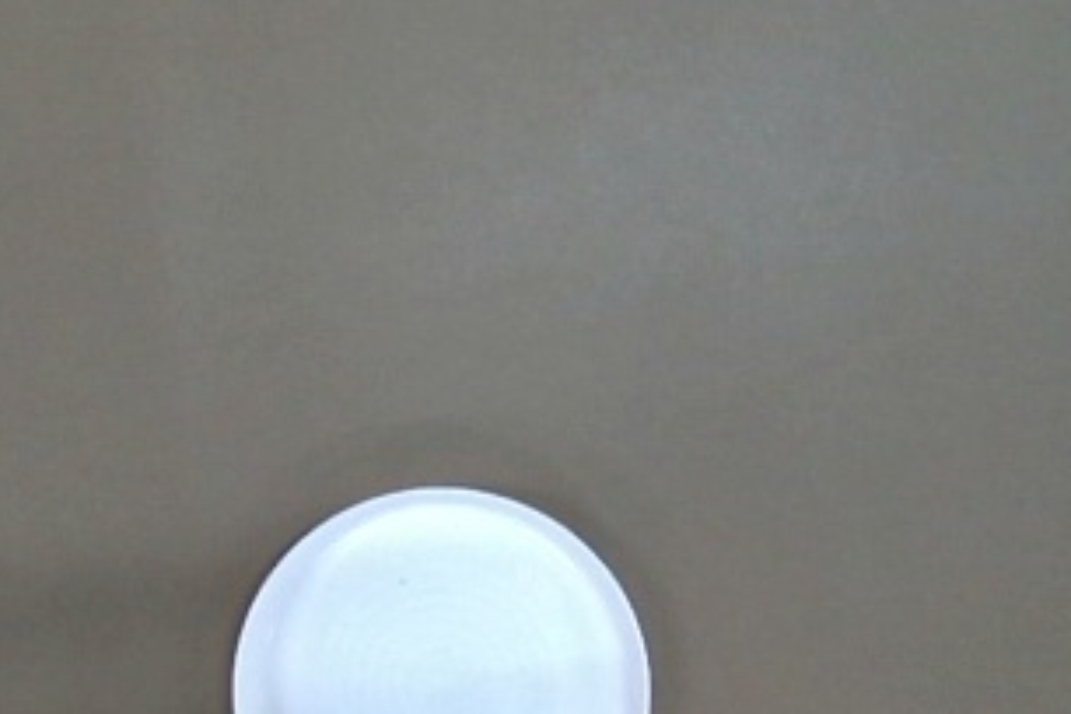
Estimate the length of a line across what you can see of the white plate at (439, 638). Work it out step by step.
Physical size: about 18.5 cm
Opposite edges: (236, 693), (649, 693)
Apparent size = 649 - 236 = 413 px
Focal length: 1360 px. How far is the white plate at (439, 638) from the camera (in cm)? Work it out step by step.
Depth = focal length * physical size / apparent size = 1360 * 18.5 / 413 = 60.9 cm
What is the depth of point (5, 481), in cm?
61.1
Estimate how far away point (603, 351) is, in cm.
59.8
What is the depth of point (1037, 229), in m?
0.588
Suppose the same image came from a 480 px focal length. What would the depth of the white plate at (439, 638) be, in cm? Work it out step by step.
Depth = focal length * physical size / apparent size = 480 * 18.5 / 413 = 21.5 cm
